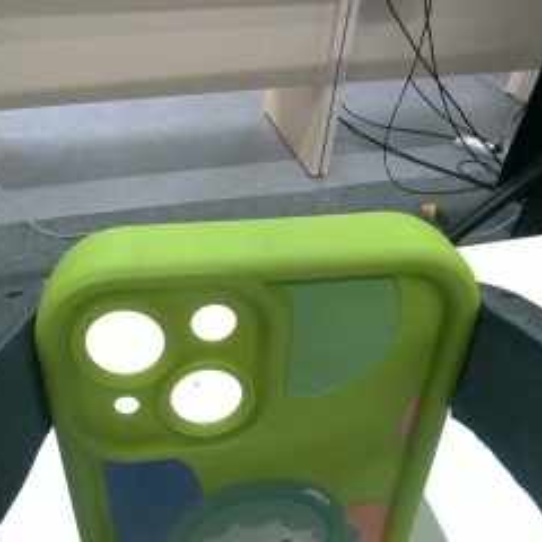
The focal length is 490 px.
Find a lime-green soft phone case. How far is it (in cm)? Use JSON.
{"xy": [254, 342], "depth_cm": 8.3}
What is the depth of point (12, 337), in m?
0.075
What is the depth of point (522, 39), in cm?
150.6
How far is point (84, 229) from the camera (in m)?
1.498
